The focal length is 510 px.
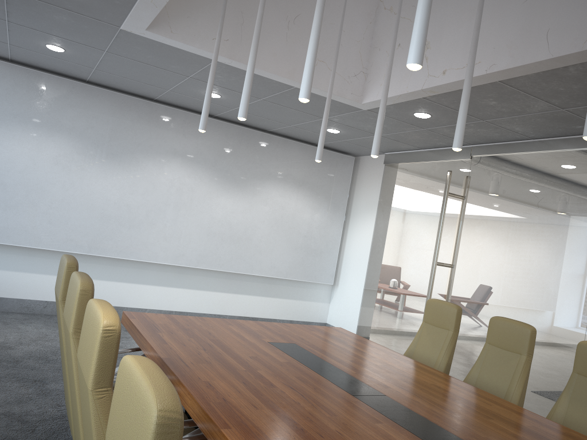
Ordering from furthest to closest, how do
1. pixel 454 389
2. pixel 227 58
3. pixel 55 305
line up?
pixel 55 305
pixel 227 58
pixel 454 389

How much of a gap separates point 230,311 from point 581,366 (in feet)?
20.1

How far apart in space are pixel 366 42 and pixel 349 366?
3.99 meters

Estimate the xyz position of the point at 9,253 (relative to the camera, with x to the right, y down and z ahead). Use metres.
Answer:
(-4.06, 0.48, 7.27)

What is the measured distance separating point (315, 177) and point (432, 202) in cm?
234

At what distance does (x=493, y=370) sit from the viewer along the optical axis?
432cm

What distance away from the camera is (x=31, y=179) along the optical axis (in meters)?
7.16

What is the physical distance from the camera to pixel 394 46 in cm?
466

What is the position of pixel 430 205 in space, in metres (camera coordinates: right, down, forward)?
(2.13, -0.23, 7.91)

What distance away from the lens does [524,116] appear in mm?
5542

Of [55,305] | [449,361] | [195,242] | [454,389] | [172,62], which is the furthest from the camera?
[195,242]

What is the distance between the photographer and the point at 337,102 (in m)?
6.29

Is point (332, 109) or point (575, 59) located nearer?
point (575, 59)

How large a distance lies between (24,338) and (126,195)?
253cm

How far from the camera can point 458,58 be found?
4822mm

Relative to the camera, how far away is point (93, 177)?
755 centimetres

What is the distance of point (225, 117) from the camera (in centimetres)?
836

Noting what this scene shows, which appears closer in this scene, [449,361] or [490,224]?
[449,361]

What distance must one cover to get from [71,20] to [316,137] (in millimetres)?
4596

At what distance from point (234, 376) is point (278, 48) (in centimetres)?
376

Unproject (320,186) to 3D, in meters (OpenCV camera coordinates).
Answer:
(0.50, -0.62, 9.41)

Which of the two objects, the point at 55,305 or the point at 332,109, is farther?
the point at 55,305

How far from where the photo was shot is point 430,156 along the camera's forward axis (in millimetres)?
8052
